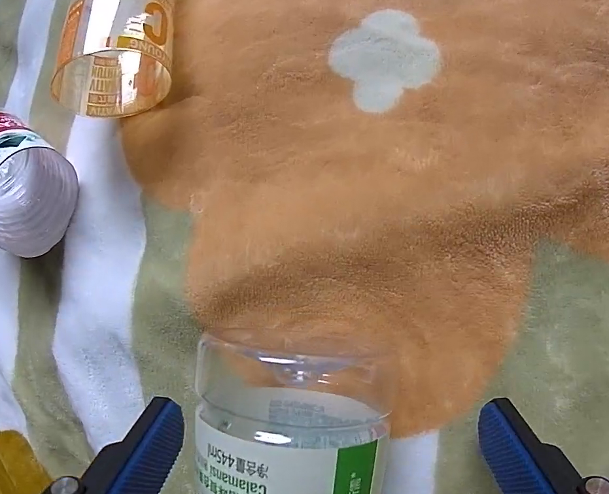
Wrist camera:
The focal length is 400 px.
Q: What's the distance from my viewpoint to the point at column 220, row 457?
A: Close to 9.2 centimetres.
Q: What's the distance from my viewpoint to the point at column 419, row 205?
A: Close to 12.5 centimetres.
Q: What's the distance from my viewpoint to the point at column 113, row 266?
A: Close to 17.7 centimetres.
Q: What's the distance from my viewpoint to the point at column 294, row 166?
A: Close to 14.4 centimetres.
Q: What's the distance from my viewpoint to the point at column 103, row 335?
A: Close to 17.5 centimetres.
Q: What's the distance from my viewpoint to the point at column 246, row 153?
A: Close to 15.2 centimetres.
